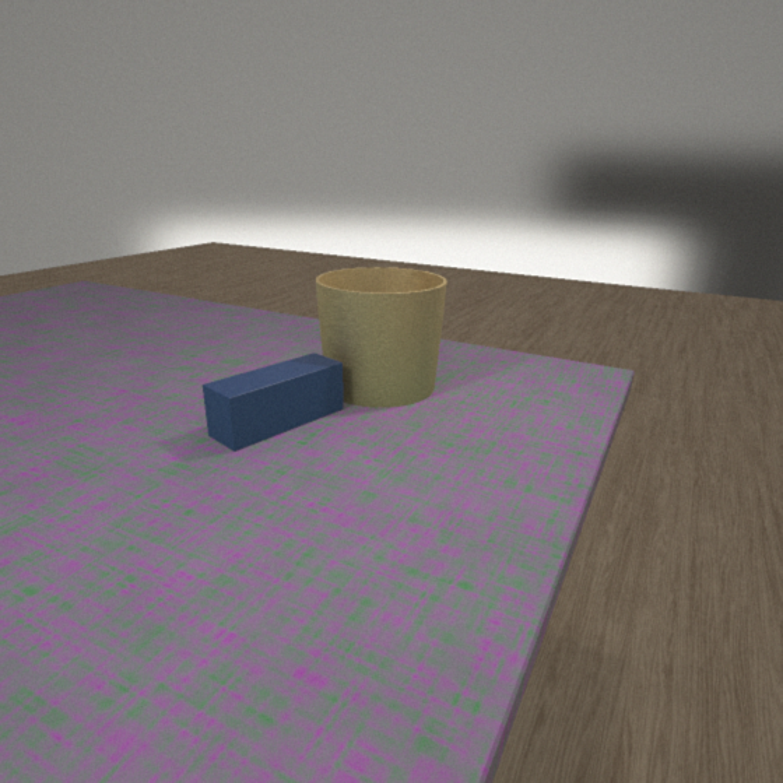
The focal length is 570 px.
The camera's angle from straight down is 68 degrees.
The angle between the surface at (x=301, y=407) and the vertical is 0 degrees.
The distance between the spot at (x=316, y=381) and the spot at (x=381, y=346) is 8 cm.
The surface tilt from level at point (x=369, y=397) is 86 degrees.
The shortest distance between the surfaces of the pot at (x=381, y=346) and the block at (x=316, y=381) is 1 cm.
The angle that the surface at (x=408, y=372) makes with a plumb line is 4 degrees.
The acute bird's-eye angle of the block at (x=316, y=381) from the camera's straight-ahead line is 43 degrees.
